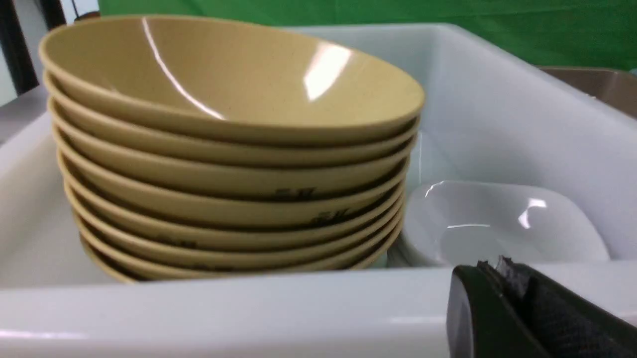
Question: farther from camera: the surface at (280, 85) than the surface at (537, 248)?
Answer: yes

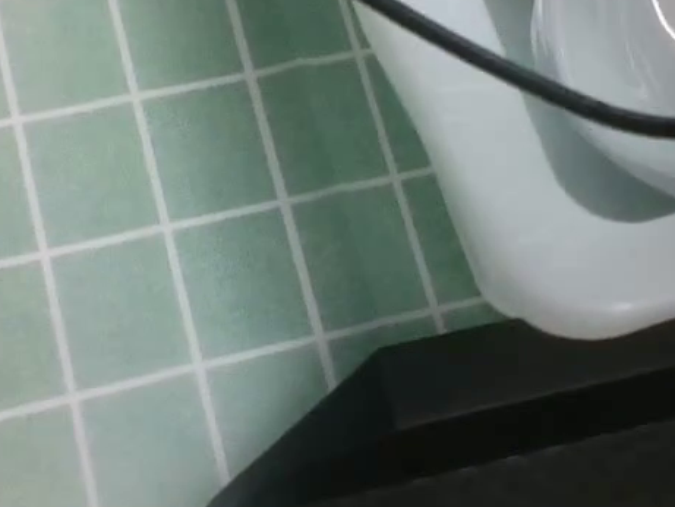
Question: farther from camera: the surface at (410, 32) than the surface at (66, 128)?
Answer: no

